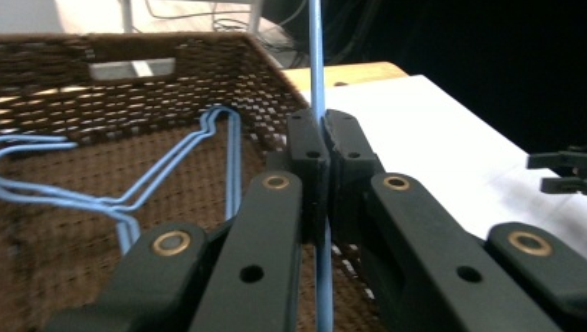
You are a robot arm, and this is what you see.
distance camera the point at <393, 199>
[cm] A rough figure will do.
I'd say 7 cm.
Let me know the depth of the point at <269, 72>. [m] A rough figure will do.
Roughly 0.36 m.
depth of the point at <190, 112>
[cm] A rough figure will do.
Depth: 41 cm.
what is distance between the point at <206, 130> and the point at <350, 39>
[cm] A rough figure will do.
Looks like 152 cm.
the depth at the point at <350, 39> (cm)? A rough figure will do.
It's roughly 170 cm from the lens.
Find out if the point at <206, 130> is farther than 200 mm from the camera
Yes.
